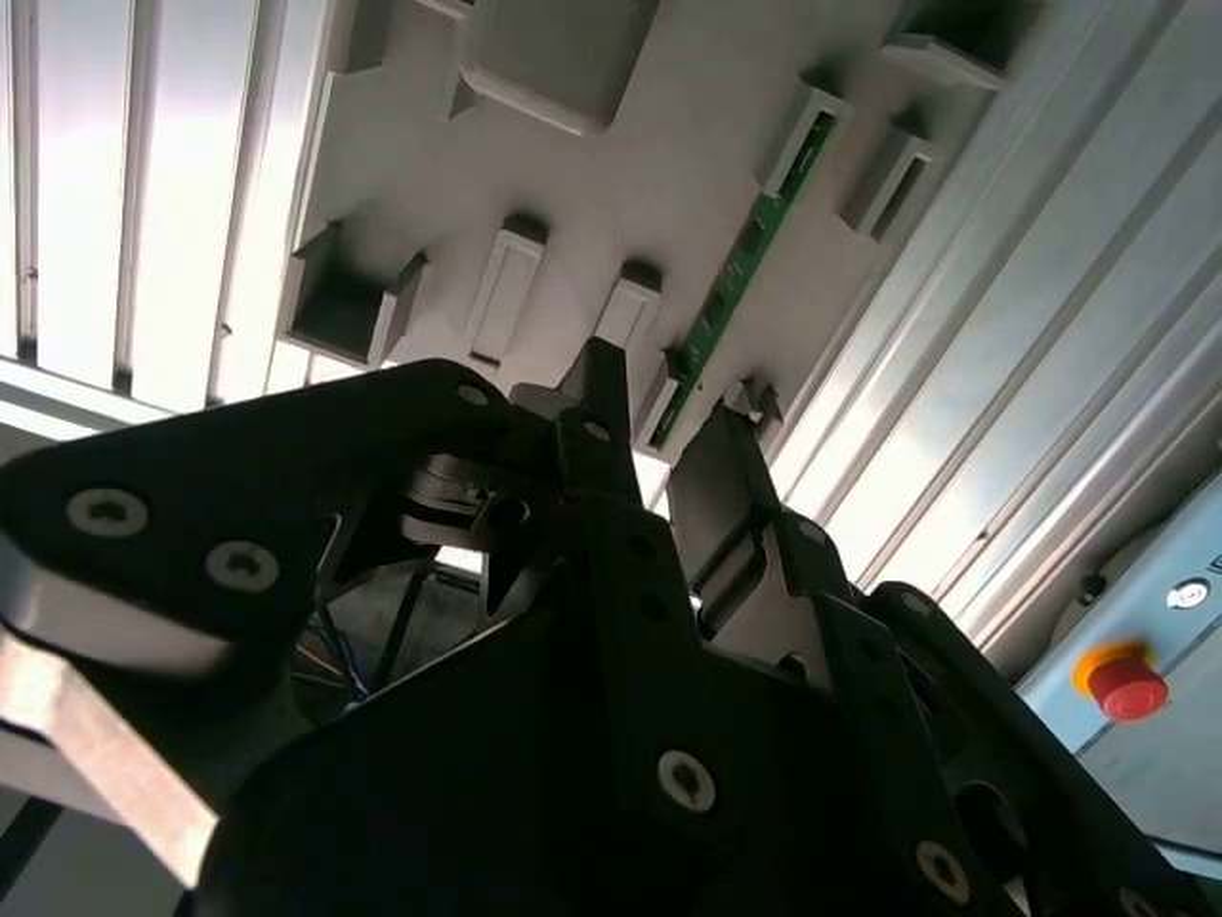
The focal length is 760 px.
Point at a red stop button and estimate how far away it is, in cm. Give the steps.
Location: (1114, 681)
Edge pixels: (1101, 643), (1136, 719)
Span in the image = sqrt((1136 - 1101)**2 + (719 - 643)**2) = 84 px
Physical span ~ 3.5 cm
Depth = focal length * physical span / span in the image = 760 * 3.5 / 84 = 31.7 cm
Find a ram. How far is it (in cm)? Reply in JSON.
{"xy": [749, 239], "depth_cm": 27.4}
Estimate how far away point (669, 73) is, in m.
0.255
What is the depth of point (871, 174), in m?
0.262
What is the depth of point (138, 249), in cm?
30.0
